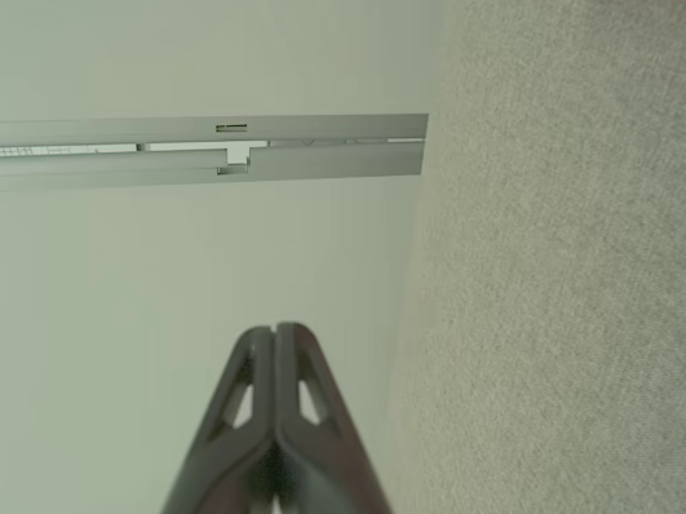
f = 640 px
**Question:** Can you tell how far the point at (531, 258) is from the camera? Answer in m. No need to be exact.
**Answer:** Approximately 0.27 metres.

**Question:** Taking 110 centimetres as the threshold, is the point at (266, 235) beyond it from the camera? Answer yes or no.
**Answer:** no

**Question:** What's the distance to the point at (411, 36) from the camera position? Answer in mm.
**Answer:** The camera is 709 millimetres from the point at (411, 36).

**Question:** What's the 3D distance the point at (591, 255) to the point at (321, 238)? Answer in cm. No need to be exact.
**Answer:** Roughly 58 centimetres in a straight line.

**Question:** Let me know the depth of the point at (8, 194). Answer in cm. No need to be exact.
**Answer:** It's 69 centimetres away.

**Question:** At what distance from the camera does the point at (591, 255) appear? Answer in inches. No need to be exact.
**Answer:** The point at (591, 255) sits about 9 inches away.

